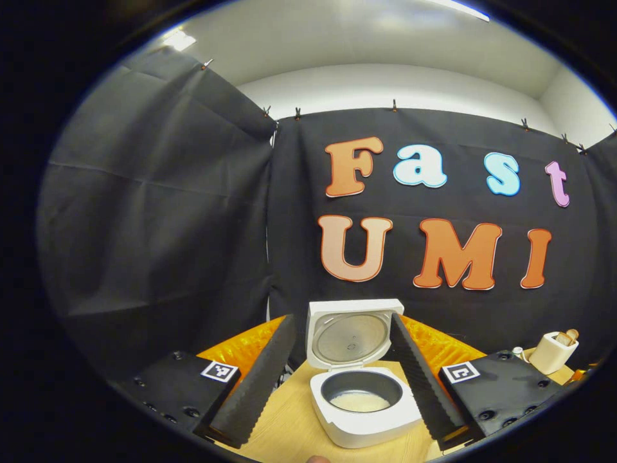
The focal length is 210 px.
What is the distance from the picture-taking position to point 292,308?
37.36 inches

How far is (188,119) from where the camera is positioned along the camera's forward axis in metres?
0.545

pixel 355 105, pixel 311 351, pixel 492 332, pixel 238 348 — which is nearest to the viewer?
pixel 238 348

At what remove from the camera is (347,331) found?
417 mm

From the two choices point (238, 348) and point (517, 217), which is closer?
point (238, 348)

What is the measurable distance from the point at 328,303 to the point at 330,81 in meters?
1.369

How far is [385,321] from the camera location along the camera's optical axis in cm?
42.2

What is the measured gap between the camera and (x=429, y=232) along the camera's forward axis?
695mm

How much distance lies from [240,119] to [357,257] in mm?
896

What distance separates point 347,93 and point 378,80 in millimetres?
231

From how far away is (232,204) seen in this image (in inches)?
32.04

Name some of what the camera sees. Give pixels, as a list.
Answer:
- rice cooker (364, 411)

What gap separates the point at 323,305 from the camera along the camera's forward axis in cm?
40.5

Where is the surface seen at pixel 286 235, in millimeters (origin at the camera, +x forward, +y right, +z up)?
(990, -105, -23)

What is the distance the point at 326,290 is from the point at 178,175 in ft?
2.600

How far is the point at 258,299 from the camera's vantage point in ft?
3.038

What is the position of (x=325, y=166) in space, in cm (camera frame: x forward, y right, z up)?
(93.5, 7.3, 35.3)

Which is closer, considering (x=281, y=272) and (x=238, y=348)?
(x=238, y=348)
